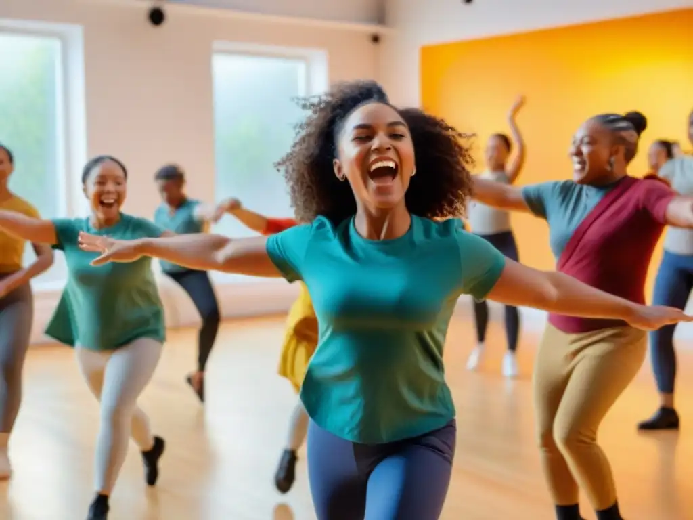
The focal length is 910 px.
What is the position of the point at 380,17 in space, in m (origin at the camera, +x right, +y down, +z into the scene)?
(0.36, -2.56, 9.59)

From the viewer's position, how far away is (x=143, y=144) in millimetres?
7953

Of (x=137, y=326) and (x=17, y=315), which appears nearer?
(x=137, y=326)

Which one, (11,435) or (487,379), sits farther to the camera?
(487,379)

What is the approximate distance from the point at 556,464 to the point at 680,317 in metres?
0.93

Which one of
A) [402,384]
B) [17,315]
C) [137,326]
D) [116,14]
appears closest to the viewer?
[402,384]

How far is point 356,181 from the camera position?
1910 millimetres

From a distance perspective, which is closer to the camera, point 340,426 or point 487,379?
point 340,426

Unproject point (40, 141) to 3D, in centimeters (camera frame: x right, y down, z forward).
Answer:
(-263, -102, 780)

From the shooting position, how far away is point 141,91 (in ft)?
26.0

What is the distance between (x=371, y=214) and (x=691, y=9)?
6104 mm

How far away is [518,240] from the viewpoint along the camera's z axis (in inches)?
337

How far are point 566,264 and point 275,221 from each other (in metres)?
1.53

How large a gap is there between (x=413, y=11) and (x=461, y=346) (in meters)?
3.84

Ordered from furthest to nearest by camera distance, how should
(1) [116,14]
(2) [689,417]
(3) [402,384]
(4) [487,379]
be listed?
(1) [116,14], (4) [487,379], (2) [689,417], (3) [402,384]

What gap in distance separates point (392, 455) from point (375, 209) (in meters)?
0.51

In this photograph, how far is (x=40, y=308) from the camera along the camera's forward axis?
738 centimetres

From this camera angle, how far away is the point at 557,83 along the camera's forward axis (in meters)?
8.12

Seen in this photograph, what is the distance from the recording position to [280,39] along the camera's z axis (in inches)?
348

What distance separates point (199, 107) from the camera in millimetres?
8320

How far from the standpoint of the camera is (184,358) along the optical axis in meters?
6.66

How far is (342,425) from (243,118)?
7.42 metres

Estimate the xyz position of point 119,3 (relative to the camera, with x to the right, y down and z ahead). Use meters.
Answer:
(-1.93, -2.18, 7.72)
